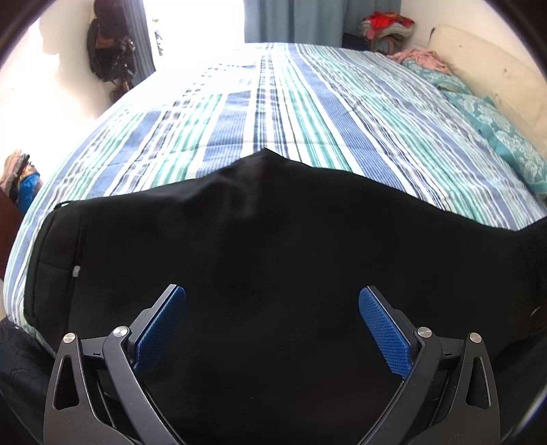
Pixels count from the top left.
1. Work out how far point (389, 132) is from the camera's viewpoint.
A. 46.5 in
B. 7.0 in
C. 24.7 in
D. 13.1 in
D
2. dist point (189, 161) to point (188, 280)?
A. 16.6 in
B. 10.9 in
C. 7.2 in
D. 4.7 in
C
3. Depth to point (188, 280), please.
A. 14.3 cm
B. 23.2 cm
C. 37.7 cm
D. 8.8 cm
A
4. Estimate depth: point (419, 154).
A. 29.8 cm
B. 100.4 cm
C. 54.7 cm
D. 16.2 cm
A
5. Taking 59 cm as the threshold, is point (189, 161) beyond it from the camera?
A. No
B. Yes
A
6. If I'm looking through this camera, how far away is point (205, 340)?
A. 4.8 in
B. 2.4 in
A
